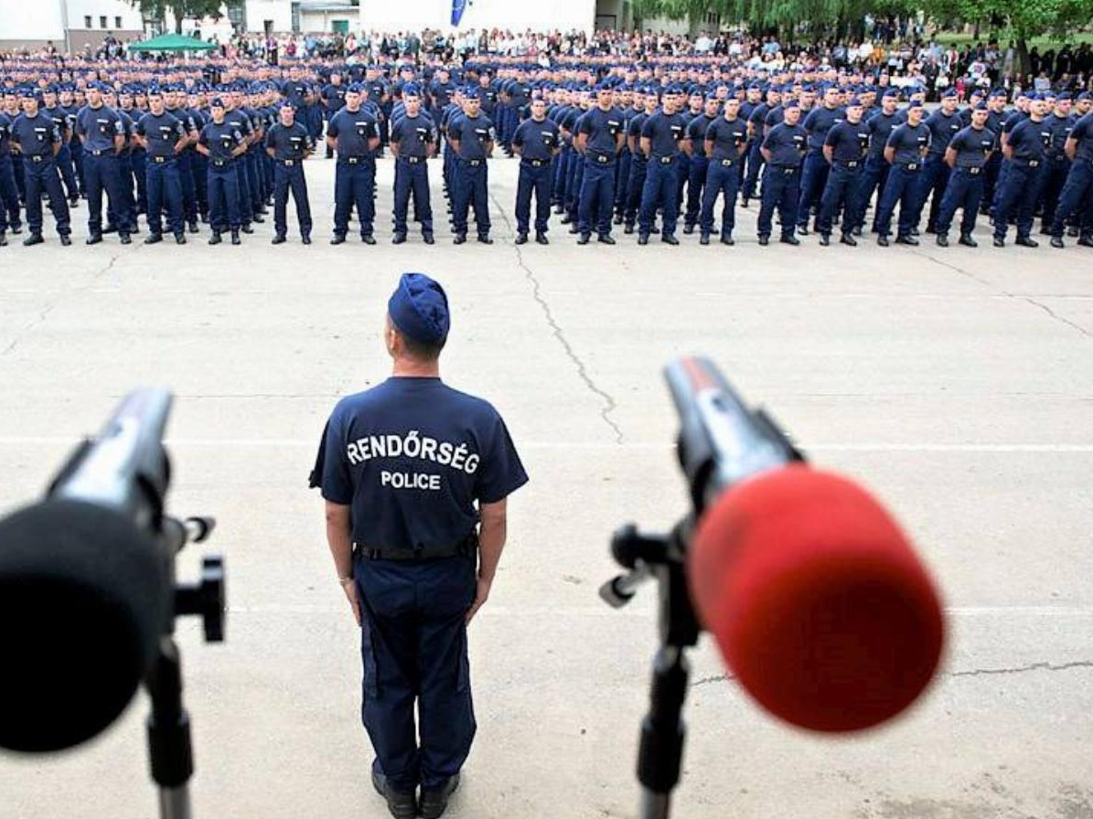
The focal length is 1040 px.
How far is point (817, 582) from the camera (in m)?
0.97
